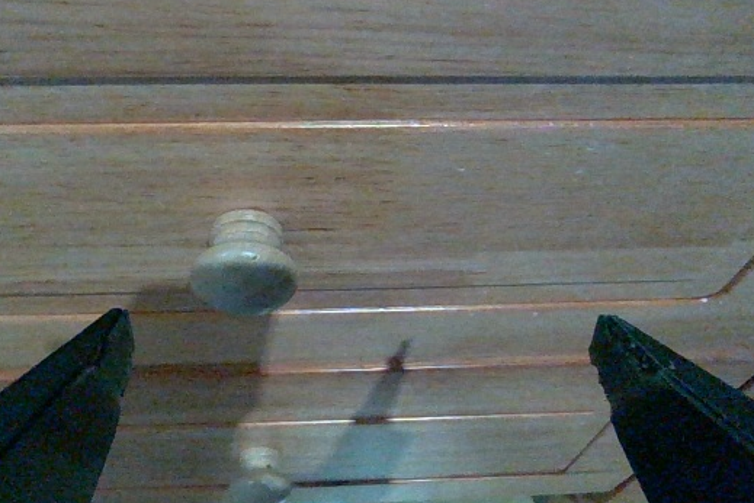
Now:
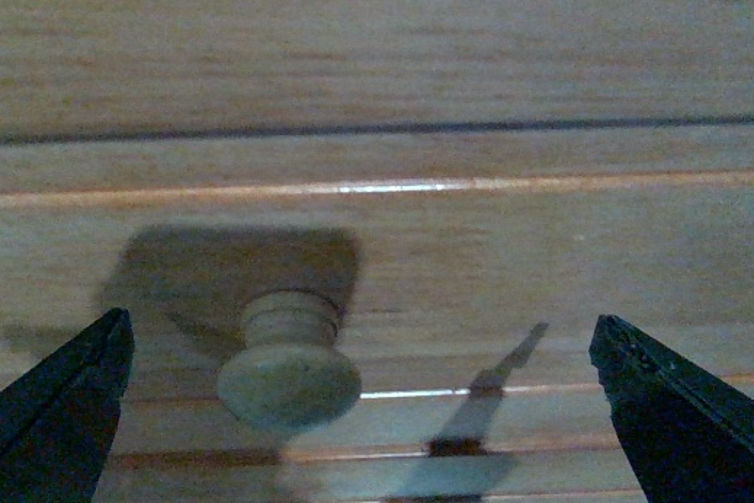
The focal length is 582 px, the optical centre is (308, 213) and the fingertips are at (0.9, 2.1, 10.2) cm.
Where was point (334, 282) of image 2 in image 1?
[279, 203]
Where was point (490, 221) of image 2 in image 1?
[393, 154]
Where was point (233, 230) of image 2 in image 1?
[203, 156]
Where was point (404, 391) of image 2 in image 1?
[340, 307]
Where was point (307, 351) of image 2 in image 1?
[256, 247]
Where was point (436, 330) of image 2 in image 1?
[361, 248]
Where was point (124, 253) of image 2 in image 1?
[120, 174]
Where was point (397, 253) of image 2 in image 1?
[325, 179]
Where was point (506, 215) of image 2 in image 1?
[404, 150]
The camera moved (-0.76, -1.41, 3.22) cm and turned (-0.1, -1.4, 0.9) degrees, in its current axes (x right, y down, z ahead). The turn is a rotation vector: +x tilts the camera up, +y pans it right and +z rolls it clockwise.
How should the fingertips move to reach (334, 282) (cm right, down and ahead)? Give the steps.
Same point in image 1: (279, 203)
Lens distortion: small
Without the rotation = (279, 203) rotated by (0.1, 1.4, -0.9) degrees = (293, 202)
Shift in y = 202 - 282 = -80 px
Pixels from centre = 202 - 213 = -11 px
Depth = (focal length × move down - pixels from centre × move ahead) / shift = (582 × (-1.41) - (-11) × 3.22) / (-80) = (-820.62 - (-35.42)) / (-80) = -785.2 / (-80) = 9.8 cm
Right of the camera = (x - centre x) × depth / focal length = (334 - 308) × 9.8 / 582 = 0.4 cm
Down from the camera = (y - centre y) × depth / focal length = (282 - 213) × 9.8 / 582 = 1.2 cm
From the fingertips = (right, down, depth) - fingertips = (0.4, 1.2, 9.8) - (0.9, 2.1, 10.2) = (-0.5, -0.9, -0.4) cm
Between the fingers? yes
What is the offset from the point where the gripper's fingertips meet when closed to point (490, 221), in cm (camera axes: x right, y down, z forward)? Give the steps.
Same point in image 1: (393, 154)
Lens distortion: small
Without the rotation = (393, 154) rotated by (0.1, 1.4, -0.9) degrees = (407, 151)
Shift in x = 407 - 490 = -83 px
Pixels from centre = 407 - 308 = 99 px
Depth = (focal length × move right - pixels from centre × move ahead) / shift = (582 × (-0.76) - 99 × 3.22) / (-83) = (-442.32 - 318.78) / (-83) = -761.1 / (-83) = 9.2 cm
Right of the camera = (x - centre x) × depth / focal length = (490 - 308) × 9.2 / 582 = 2.9 cm
Down from the camera = (y - centre y) × depth / focal length = (221 - 213) × 9.2 / 582 = 0.1 cm
From the fingertips = (right, down, depth) - fingertips = (2.9, 0.1, 9.2) - (0.9, 2.1, 10.2) = (2.0, -2.0, -1.0) cm
Between the fingers? no
